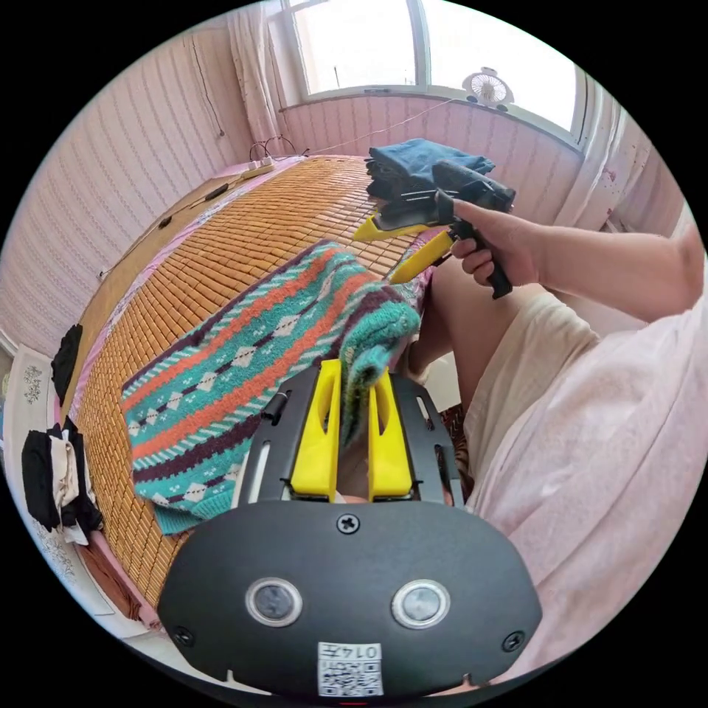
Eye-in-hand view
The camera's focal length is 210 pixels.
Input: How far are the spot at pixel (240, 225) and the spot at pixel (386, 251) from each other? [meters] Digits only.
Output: 0.531
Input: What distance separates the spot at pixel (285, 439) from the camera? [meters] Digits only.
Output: 0.072
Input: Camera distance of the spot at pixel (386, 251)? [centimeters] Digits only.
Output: 42.4
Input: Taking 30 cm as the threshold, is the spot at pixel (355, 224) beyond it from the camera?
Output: yes
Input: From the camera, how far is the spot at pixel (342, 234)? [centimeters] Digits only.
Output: 46.0
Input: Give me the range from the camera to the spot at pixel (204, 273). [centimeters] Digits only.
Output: 47.4
